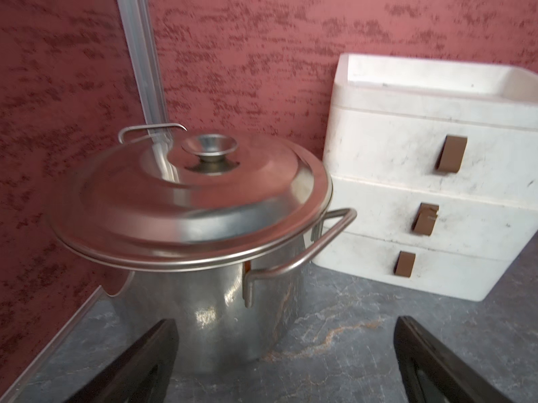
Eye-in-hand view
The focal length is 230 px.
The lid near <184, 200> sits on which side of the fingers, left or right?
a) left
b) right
a
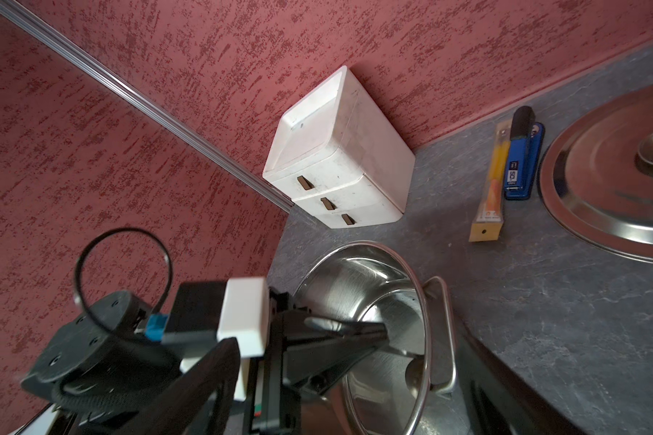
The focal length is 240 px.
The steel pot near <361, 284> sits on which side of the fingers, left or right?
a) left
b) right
b
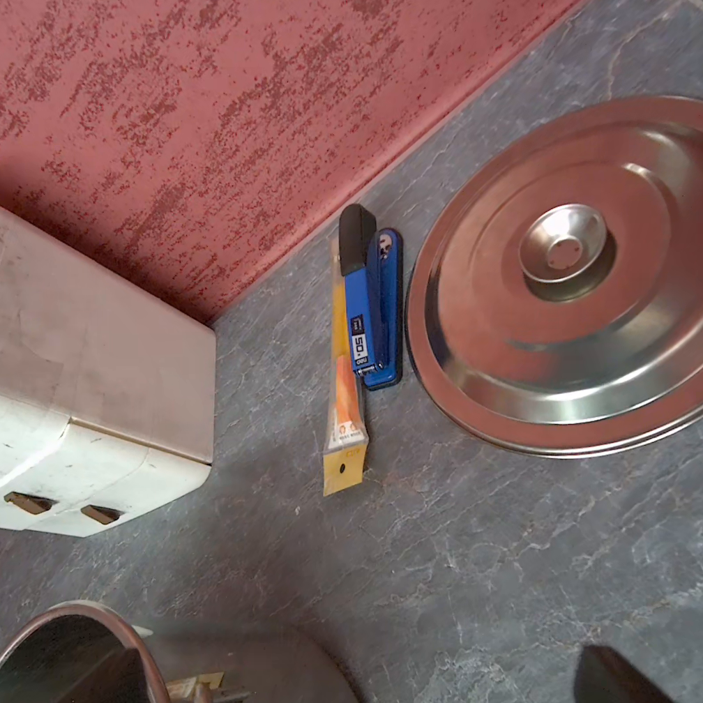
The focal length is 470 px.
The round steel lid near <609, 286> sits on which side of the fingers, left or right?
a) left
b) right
b
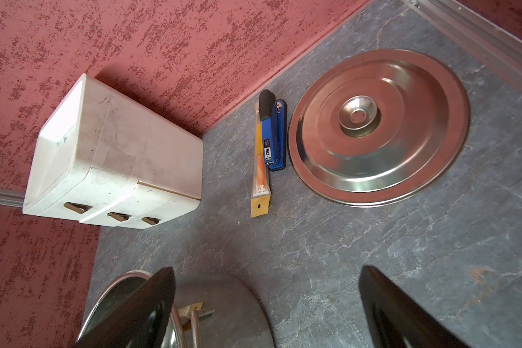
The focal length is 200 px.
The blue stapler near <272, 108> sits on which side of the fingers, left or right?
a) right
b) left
a
